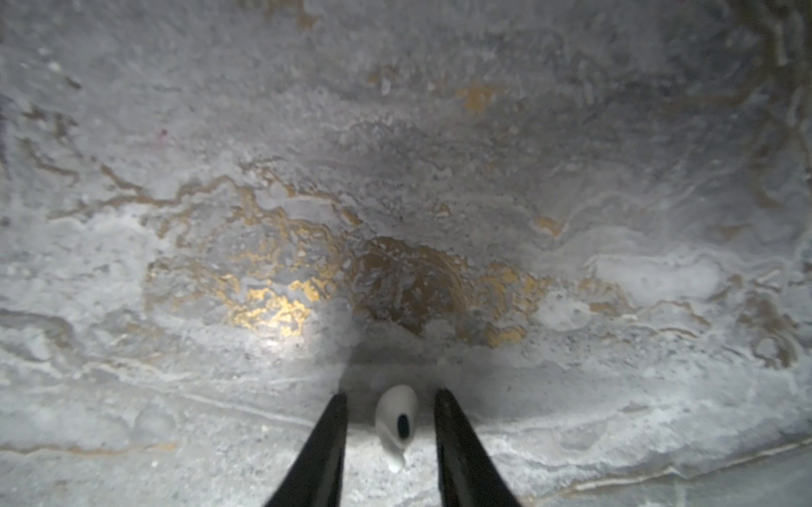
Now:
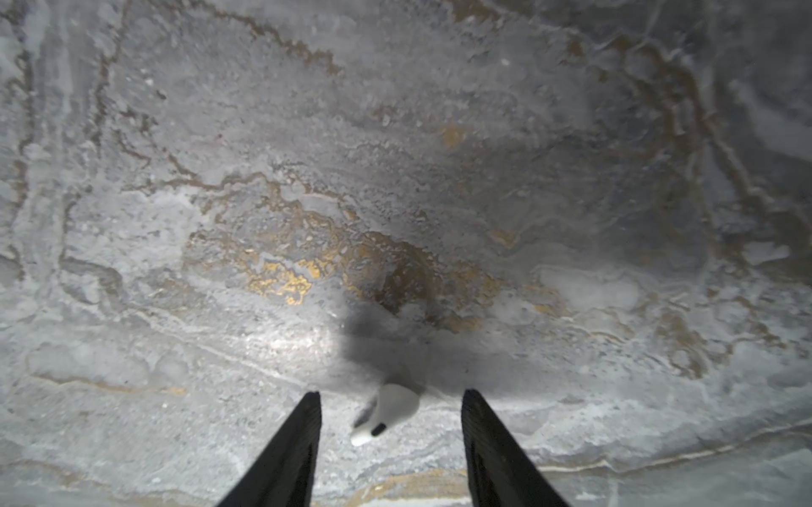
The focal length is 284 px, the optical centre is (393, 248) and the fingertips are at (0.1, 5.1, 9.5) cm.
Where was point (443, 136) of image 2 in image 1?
[465, 100]
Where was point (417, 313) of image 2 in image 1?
[445, 329]
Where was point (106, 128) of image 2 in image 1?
[10, 138]
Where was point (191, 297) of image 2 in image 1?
[163, 341]
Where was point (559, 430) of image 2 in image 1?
[619, 441]
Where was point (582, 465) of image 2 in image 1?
[646, 475]
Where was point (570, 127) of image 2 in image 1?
[635, 70]
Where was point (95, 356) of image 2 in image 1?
[60, 420]
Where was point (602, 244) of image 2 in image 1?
[675, 221]
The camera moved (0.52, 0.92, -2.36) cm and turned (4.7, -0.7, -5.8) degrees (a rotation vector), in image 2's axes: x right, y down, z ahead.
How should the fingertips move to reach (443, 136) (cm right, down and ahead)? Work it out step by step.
In image 1: (465, 100)
Lens distortion: small
With the camera's turn undone = (465, 100) rotated by (-4.7, 0.7, 5.8) degrees = (479, 136)
Shift in x = 479 - 443 = 36 px
Pixels from centre = 479 - 393 = 86 px
Depth = (focal length * move right - pixels from centre * move ahead) / shift = (284 * 0.52 - 86 * (-2.36)) / 36 = (147.68 - (-202.96)) / 36 = 350.64 / 36 = 9.7 cm
Right of the camera: about 1.7 cm
Down from the camera: about -3.6 cm
From the fingertips = (right, down, depth) - fingertips = (1.7, -3.6, 9.7) - (0.1, 5.1, 9.5) = (1.6, -8.7, 0.2) cm
Is that point where the fingertips would close? no
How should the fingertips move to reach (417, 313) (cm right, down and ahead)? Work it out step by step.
In image 1: (445, 329)
Lens distortion: small
With the camera's turn undone = (445, 329) rotated by (-4.7, 0.7, 5.8) degrees = (440, 360)
Shift in y = 360 - 313 = 47 px
Pixels from centre = 360 - 248 = 112 px
Depth = (focal length * move down - pixels from centre * move ahead) / shift = (284 * 0.92 - 112 * (-2.36)) / 47 = (261.28 - (-264.32)) / 47 = 525.6 / 47 = 11.2 cm
Right of the camera: about 1.0 cm
Down from the camera: about 2.4 cm
From the fingertips = (right, down, depth) - fingertips = (1.0, 2.4, 11.2) - (0.1, 5.1, 9.5) = (0.9, -2.7, 1.7) cm
Is that point where the fingertips would close? no
